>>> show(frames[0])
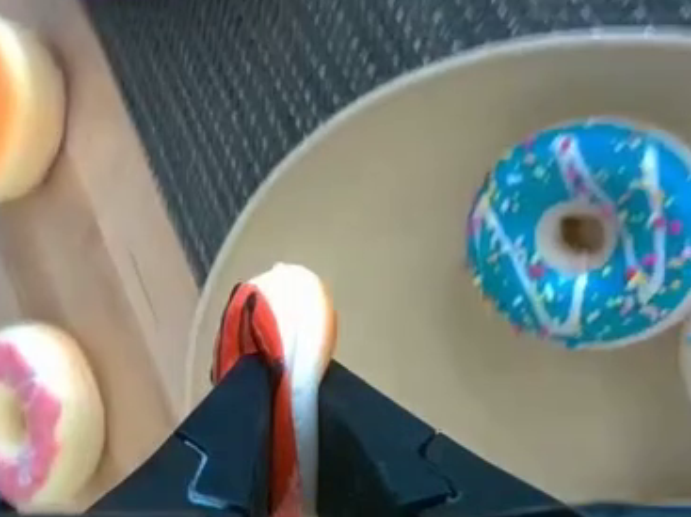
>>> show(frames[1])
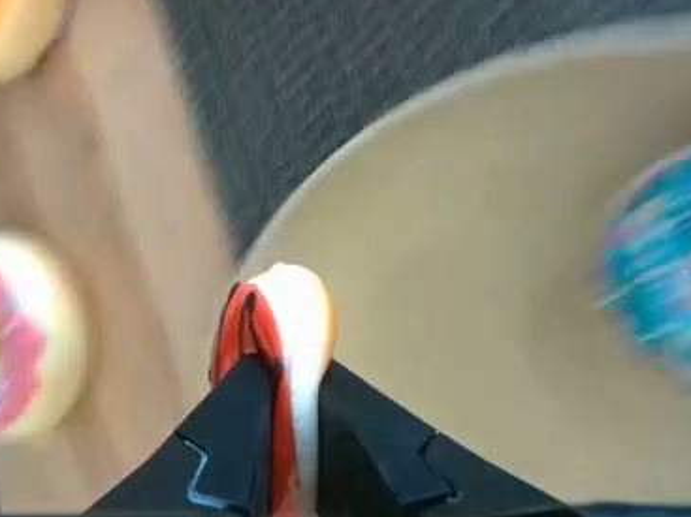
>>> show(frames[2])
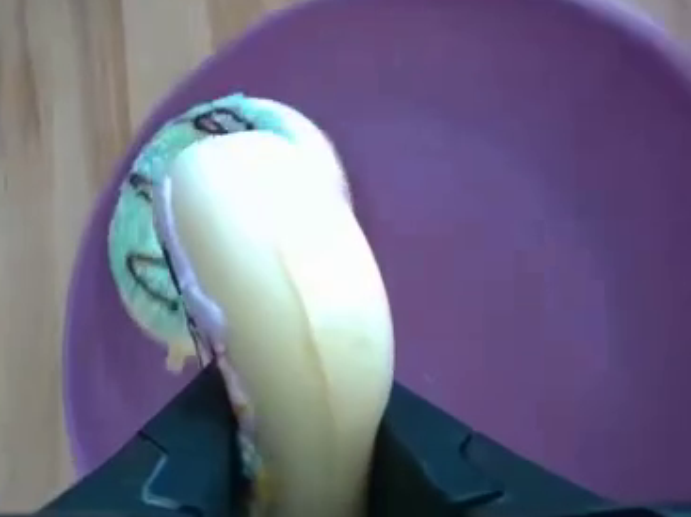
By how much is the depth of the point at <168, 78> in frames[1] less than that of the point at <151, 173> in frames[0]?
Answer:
3.3 cm
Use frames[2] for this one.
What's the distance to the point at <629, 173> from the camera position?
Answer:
approximately 16.5 cm
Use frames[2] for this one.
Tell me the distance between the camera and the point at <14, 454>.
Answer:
approximately 23.0 cm
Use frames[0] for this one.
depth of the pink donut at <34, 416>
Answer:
approximately 23.2 cm
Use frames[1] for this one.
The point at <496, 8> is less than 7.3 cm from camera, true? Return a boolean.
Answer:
false
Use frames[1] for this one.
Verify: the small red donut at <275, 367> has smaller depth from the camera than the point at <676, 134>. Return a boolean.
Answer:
true
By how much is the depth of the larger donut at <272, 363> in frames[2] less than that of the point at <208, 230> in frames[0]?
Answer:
14.0 cm
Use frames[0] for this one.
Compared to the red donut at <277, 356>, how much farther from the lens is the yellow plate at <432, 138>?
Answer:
approximately 5.7 cm
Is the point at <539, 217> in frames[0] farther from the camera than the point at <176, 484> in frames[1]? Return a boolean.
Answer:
true
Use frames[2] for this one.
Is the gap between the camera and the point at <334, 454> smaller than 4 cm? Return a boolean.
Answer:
false
